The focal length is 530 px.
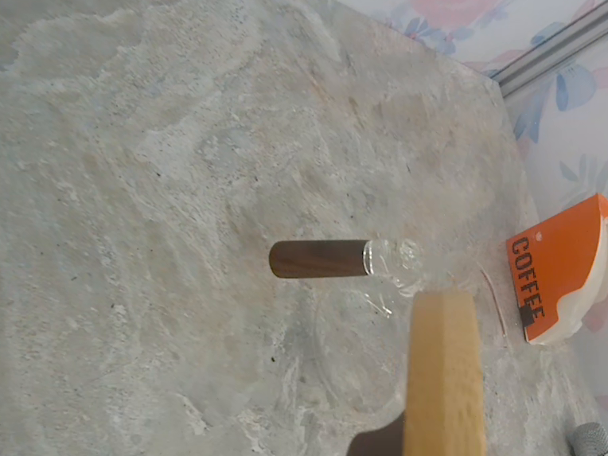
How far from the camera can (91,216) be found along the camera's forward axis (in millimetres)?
322

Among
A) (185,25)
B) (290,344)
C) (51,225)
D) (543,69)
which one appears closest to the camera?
(51,225)

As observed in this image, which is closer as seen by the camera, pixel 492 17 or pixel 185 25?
pixel 185 25

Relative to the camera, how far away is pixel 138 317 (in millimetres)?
315

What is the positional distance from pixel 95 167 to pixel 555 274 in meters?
0.47

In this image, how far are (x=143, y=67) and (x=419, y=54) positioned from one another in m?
0.36

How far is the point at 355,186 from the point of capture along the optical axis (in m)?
0.48

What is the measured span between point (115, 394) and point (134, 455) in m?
0.03

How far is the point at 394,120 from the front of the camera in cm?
55.8

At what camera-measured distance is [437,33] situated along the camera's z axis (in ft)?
2.27

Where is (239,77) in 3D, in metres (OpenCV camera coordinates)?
(-0.040, -0.099, 0.433)

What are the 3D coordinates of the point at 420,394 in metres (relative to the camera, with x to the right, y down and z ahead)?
(0.018, 0.024, 0.079)

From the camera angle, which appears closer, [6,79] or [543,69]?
[6,79]

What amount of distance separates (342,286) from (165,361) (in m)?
0.15

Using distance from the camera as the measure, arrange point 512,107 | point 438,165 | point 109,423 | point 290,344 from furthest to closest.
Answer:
point 512,107, point 438,165, point 290,344, point 109,423

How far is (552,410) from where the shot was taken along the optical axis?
578 millimetres

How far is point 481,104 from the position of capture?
28.44 inches

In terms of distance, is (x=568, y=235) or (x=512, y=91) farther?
(x=512, y=91)

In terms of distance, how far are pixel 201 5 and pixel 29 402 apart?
279 mm

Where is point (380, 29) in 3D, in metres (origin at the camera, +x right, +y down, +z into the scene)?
(0.087, -0.195, 0.601)

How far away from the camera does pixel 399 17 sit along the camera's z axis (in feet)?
2.11

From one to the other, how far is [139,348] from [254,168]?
15.0cm

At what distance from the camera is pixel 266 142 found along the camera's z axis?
1.400 ft
